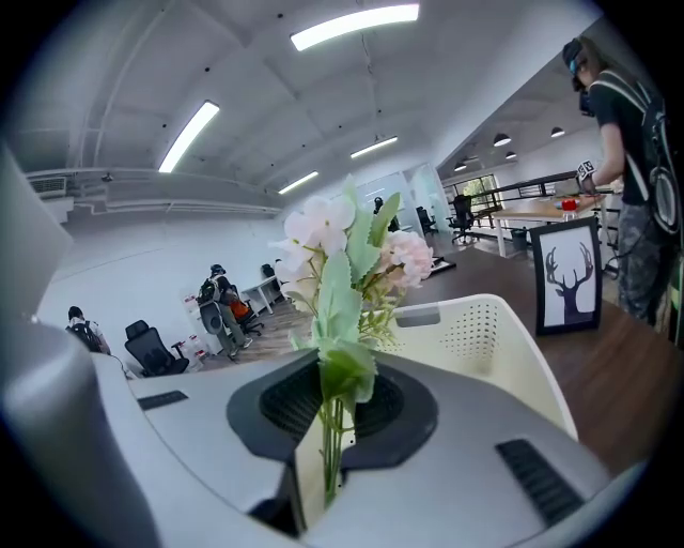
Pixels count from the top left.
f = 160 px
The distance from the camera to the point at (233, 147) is 263.5 cm.
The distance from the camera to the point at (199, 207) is 272.9 cm.
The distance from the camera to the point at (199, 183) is 275.1 cm.
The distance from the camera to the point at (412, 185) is 426.9 cm.
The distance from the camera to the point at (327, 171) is 449.9 cm.
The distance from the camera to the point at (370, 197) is 446.5 cm.
